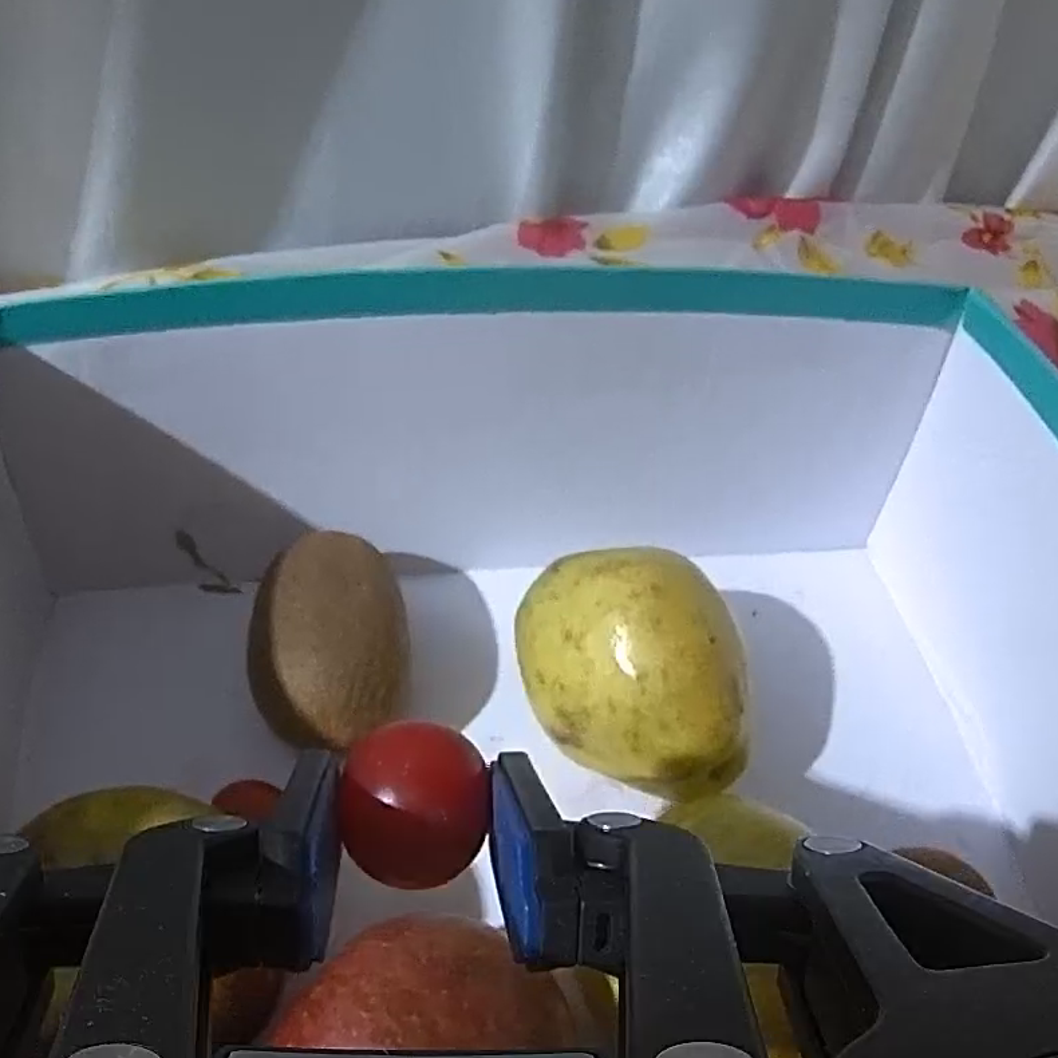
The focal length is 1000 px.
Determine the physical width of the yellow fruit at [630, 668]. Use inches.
Probably around 2.2 inches.

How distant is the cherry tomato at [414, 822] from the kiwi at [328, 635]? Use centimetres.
That's roughly 12.3 centimetres.

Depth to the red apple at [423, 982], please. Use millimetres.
Depth: 162 millimetres.

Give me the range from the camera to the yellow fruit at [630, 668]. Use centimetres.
It's 22.7 centimetres away.

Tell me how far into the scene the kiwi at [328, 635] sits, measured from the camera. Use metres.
Looks like 0.256 metres.

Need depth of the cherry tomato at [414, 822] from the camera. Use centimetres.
13.5 centimetres.

